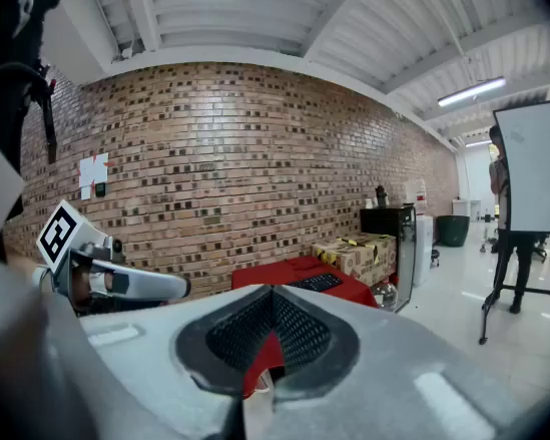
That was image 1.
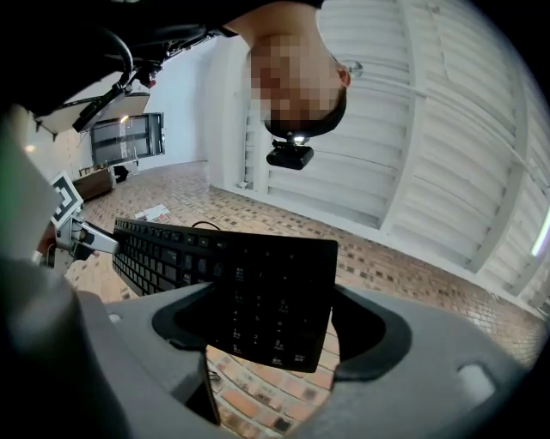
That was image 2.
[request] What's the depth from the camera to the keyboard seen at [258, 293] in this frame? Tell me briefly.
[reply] 9.3 centimeters from the camera.
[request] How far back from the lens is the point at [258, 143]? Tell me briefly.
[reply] 140.8 centimeters or so.
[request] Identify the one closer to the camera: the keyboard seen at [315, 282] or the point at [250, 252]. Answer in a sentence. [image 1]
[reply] The keyboard seen at [315, 282] is nearer the lens.
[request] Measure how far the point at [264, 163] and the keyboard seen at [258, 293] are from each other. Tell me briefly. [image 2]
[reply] Close to 171.3 centimeters.
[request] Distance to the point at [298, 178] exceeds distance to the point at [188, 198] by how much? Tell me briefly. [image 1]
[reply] Close to 25.0 centimeters.
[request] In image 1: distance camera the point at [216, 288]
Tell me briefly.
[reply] 100.5 centimeters.
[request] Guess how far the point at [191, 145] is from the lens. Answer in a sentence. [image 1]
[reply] It's about 88.1 centimeters away.
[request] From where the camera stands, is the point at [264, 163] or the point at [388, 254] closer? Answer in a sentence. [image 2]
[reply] The point at [388, 254] is the nearer one.
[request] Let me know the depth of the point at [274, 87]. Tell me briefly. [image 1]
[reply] Approximately 103.6 centimeters.
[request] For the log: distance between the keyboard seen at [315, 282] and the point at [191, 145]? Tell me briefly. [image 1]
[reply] Roughly 114.1 centimeters in a straight line.
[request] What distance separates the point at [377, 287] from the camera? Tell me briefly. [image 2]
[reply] Maybe 53.0 centimeters.
